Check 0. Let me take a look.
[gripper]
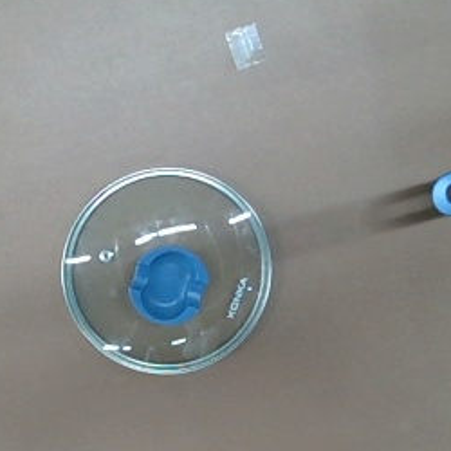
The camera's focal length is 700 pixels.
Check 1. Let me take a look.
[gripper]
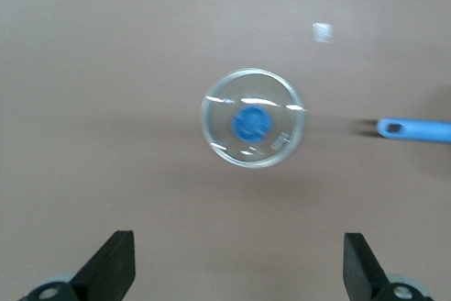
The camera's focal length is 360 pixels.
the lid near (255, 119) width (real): 17.6 centimeters
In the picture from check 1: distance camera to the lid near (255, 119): 55.7 centimeters
